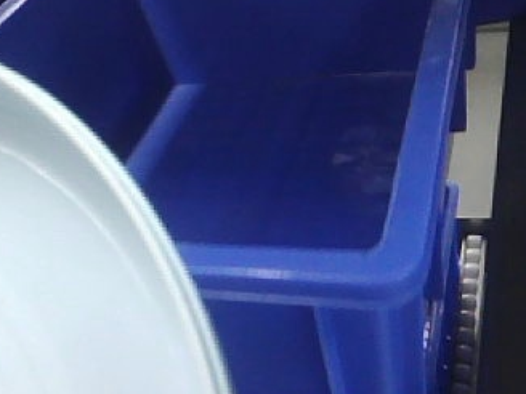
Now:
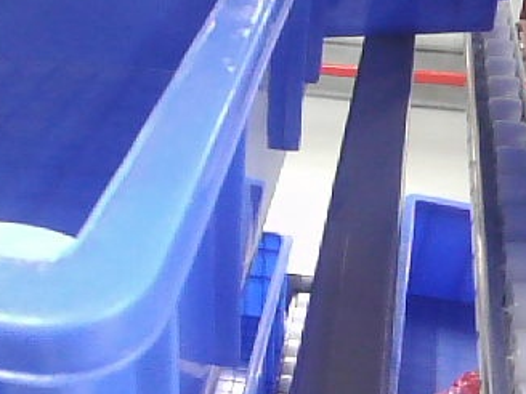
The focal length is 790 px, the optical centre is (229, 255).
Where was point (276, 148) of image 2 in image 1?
[453, 130]
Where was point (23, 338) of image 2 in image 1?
[368, 285]
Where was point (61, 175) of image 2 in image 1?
[287, 172]
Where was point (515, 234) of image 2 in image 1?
out of view
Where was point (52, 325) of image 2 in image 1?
[380, 278]
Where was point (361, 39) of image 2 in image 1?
[509, 22]
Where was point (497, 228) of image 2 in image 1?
out of view
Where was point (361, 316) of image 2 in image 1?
out of view
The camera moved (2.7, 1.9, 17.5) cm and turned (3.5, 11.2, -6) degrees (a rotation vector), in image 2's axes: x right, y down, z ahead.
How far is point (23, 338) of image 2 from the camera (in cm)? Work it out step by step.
Match in image 1: (368, 285)
Lens distortion: small
Without the rotation = (368, 285) rotated by (-3.5, -11.2, 6) degrees = (206, 339)
Parallax in x = 206 - 23 = 183 px
Pixels from centre = 206 - 229 = -23 px
Depth = (focal length * move right - pixels from centre * move ahead) / parallax = (790 * 2.7 - (-23) * 17.5) / 183 = (2133 - (-402.5)) / 183 = 2535.5 / 183 = 13.9 cm
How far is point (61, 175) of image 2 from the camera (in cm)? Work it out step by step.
Match in image 1: (287, 172)
Lens distortion: small
Without the rotation = (287, 172) rotated by (-3.5, -11.2, 6) degrees = (138, 219)
Parallax in x = 138 - 61 = 77 px
Pixels from centre = 138 - 229 = -91 px
Depth = (focal length * move right - pixels from centre * move ahead) / parallax = (790 * 2.7 - (-91) * 17.5) / 77 = (2133 - (-1592.5)) / 77 = 3725.5 / 77 = 48.4 cm
